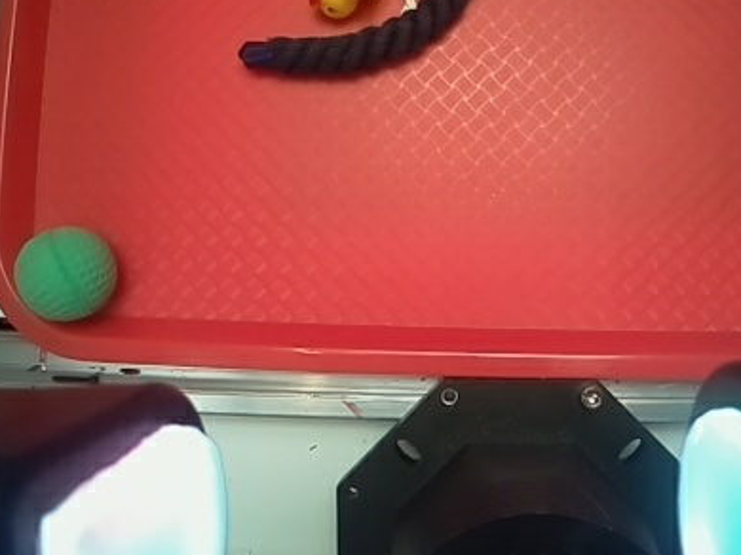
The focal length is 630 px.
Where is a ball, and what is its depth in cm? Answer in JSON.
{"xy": [67, 272], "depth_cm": 27.1}
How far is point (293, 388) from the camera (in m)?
0.295
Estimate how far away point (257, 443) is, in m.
0.295
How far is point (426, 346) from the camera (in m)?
0.276
